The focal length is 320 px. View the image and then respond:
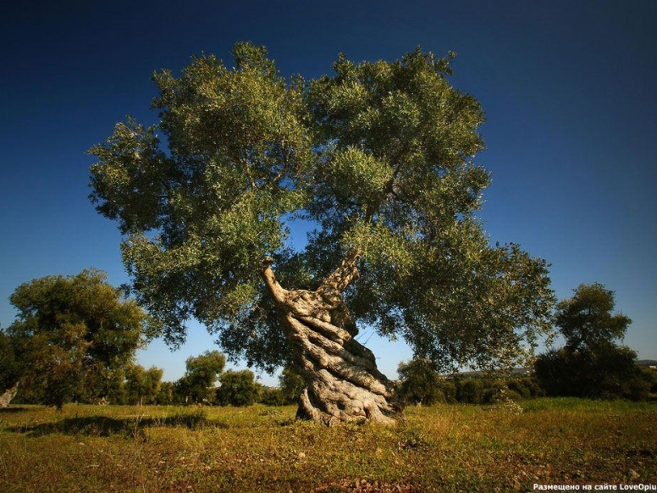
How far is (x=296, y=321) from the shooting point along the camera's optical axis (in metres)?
16.3

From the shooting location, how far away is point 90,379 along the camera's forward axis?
27.7 m

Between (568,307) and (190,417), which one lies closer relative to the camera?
(190,417)

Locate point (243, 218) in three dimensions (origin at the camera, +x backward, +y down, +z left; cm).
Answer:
(-1391, -123, 367)

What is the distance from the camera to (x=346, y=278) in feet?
57.5

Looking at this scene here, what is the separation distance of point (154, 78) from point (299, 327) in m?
15.8

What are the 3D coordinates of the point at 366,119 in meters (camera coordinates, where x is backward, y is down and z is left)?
(-17.52, -6.90, -2.05)

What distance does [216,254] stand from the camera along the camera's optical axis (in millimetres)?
13647

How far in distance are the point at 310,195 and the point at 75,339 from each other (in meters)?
25.7

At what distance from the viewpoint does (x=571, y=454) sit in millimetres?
9892

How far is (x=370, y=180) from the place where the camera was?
1594 cm

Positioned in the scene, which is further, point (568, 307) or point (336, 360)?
point (568, 307)

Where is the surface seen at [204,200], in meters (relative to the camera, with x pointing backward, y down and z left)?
(-15.19, -2.19, 5.85)

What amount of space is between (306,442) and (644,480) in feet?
30.2

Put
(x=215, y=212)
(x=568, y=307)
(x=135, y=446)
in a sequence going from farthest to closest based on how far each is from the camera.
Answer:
(x=568, y=307) > (x=215, y=212) > (x=135, y=446)

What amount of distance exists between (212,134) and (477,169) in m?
13.9

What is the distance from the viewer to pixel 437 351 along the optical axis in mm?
17777

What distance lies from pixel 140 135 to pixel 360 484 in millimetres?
18995

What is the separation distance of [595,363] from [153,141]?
4656 centimetres

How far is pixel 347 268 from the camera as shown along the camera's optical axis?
57.1 ft

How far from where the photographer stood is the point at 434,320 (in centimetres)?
1601

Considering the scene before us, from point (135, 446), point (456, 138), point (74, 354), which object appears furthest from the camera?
point (74, 354)
